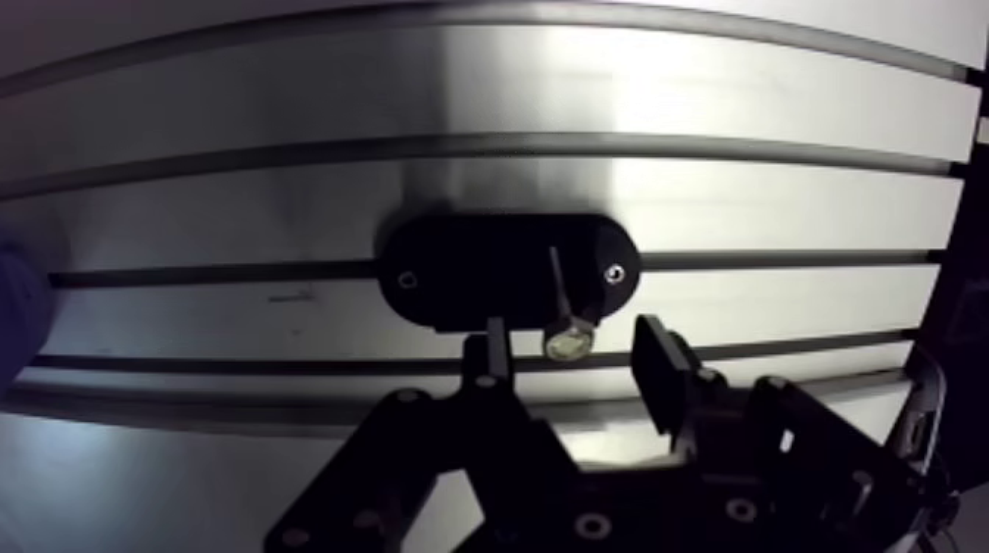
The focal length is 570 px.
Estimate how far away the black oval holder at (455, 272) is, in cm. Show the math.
Real size: about 10.3 cm
Opposite edges: (377, 274), (640, 274)
Size in the image = 640 - 377 = 263 px
Distance = focal length * real size / size in the image = 570 * 10.3 / 263 = 22.3 cm
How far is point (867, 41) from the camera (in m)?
0.186
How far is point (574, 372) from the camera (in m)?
0.257
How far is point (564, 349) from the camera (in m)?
0.187
